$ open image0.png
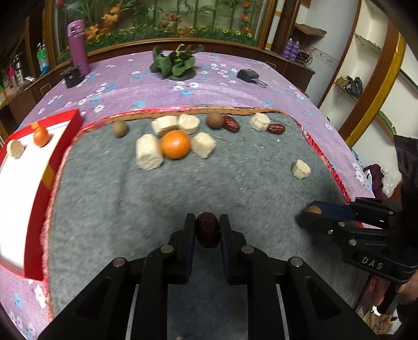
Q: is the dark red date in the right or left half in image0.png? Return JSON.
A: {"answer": "right"}
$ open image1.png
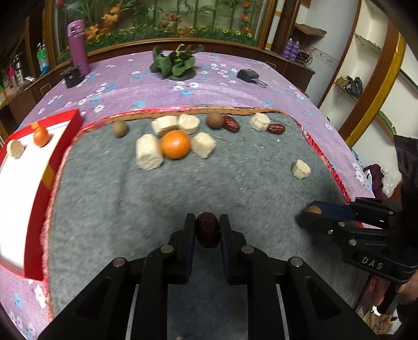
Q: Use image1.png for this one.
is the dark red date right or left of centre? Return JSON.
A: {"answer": "right"}
